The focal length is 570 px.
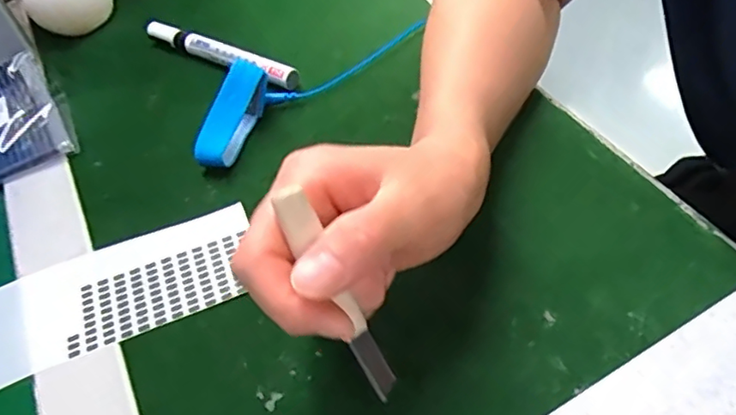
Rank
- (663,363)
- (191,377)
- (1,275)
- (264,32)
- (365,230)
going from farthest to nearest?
(264,32) > (1,275) > (191,377) > (663,363) > (365,230)

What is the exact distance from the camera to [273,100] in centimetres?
40.0

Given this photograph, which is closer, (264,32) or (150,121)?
(150,121)

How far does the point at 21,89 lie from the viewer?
43.4 cm

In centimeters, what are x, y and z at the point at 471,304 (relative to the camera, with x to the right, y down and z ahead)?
(5.2, 4.9, 27.7)

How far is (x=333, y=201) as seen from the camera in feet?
0.699

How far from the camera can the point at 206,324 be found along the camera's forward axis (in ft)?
0.958

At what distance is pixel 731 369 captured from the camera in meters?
0.238

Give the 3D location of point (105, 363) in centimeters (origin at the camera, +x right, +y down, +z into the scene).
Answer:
(-12.7, 7.7, 28.4)

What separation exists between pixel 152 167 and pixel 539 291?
0.824 feet

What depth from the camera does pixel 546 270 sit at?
288 millimetres

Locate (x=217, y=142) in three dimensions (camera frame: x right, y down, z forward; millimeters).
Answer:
(-89, -38, 357)

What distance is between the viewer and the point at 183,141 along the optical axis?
39.1cm

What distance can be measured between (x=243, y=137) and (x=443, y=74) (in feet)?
0.463

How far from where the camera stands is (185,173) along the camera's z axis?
1.215 feet

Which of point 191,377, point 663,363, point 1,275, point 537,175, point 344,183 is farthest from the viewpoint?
point 1,275

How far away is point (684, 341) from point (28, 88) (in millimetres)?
452

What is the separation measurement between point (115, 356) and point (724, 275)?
30.4cm

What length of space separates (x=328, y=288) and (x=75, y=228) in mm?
283

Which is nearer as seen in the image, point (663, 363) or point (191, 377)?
point (663, 363)

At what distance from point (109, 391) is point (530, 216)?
0.756ft

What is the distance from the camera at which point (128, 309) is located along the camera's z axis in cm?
30.3

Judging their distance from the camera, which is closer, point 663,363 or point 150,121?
point 663,363
